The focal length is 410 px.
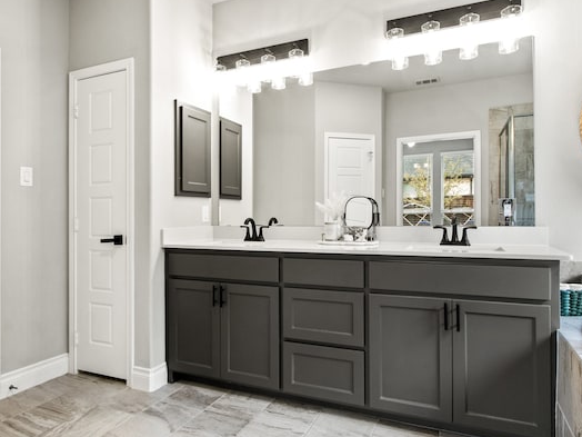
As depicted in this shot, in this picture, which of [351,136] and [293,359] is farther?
[351,136]

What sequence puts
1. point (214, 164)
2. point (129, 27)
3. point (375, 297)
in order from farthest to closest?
point (214, 164) > point (129, 27) > point (375, 297)

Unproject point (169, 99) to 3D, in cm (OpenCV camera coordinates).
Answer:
(-81, -79, 275)

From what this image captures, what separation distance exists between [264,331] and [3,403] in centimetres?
157

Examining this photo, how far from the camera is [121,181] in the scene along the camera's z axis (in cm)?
267

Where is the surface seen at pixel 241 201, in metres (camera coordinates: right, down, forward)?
(-0.38, -0.13, 3.12)

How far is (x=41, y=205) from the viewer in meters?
2.68

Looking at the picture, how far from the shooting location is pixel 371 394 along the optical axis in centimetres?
211

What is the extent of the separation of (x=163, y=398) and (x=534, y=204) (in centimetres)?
244

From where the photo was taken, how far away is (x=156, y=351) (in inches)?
103

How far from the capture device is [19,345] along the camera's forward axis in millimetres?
2532

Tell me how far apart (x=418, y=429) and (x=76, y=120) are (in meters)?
2.85

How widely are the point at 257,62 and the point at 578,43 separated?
1979 mm

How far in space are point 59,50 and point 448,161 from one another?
106 inches

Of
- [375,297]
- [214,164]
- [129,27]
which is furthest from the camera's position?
[214,164]

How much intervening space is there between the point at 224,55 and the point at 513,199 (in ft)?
7.45

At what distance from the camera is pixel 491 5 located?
239cm

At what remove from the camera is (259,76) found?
3.09 m

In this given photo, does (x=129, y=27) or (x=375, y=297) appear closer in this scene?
(x=375, y=297)

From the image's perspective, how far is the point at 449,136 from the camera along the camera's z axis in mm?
2538

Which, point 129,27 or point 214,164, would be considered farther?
point 214,164

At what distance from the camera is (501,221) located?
7.93 feet

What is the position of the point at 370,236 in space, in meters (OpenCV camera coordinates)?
(0.51, 0.11, 2.65)
